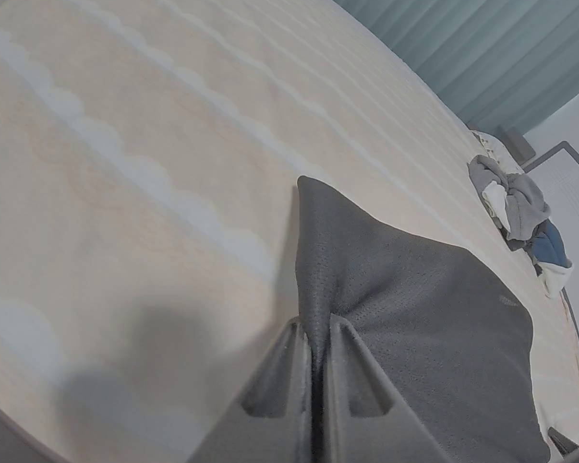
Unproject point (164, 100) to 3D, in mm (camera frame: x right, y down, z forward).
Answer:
(-72, -71, 121)

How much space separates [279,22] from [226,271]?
0.35 metres

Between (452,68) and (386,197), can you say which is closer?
(386,197)

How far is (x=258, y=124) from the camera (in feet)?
0.50

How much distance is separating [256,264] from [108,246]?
6.0cm

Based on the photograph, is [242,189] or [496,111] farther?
[496,111]

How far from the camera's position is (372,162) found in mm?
214

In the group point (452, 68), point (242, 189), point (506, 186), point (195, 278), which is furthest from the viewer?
point (452, 68)

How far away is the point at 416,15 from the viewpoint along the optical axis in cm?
91.9

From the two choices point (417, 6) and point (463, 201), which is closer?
point (463, 201)

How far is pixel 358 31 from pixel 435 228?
2.515ft

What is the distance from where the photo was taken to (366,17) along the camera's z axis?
100.7 centimetres

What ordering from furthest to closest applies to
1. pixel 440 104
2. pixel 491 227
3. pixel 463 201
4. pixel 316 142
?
pixel 440 104
pixel 491 227
pixel 463 201
pixel 316 142

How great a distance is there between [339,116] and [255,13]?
0.629ft

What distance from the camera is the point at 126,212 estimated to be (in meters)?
0.09

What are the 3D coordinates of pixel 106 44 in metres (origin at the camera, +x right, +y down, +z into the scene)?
(-0.120, -0.111, 0.111)

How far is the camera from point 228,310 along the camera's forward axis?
9.6cm

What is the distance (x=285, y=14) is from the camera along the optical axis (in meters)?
0.31

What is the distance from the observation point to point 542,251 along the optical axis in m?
0.49

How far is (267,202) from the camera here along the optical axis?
13.0 centimetres

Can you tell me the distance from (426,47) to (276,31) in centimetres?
135.5

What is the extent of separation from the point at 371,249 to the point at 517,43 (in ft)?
5.79

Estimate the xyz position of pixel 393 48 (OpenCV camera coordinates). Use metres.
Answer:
(0.582, -1.028, 1.099)
